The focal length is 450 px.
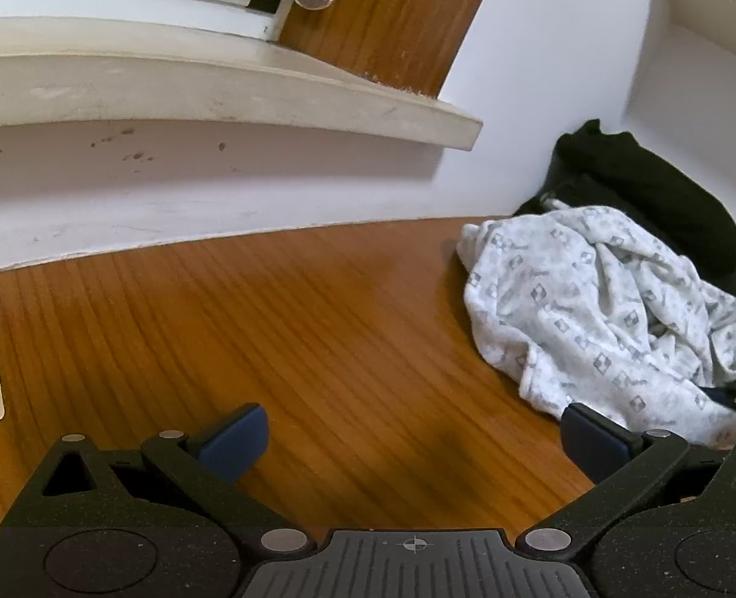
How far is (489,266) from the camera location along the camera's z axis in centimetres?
31.5

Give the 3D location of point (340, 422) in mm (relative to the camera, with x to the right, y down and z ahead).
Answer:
(-13, 54, 196)

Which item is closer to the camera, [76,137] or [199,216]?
[76,137]

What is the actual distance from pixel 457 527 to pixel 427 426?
5.6 cm

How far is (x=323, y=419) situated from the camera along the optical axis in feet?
0.633

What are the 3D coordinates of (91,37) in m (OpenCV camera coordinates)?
(-0.127, -0.114, 0.148)

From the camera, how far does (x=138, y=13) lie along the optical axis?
0.228 meters

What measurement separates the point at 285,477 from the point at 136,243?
6.35 inches

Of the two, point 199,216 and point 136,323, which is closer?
point 136,323

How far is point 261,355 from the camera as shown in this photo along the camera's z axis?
212mm

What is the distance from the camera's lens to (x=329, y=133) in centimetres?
29.3

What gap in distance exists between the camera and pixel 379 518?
158 mm

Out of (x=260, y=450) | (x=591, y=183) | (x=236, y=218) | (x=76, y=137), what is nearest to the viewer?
(x=260, y=450)

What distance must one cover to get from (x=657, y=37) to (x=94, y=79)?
2.859 feet

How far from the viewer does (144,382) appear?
0.170 meters

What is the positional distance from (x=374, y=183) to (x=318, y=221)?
0.058 meters

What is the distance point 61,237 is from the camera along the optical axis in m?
0.197

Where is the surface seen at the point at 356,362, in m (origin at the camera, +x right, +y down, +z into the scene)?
(-0.006, 0.033, 0.233)

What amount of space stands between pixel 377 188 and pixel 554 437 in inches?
9.31

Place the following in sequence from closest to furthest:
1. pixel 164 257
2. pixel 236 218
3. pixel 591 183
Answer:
pixel 164 257, pixel 236 218, pixel 591 183

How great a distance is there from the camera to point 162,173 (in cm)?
22.4

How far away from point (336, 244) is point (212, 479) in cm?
26.0

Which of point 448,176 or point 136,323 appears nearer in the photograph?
point 136,323
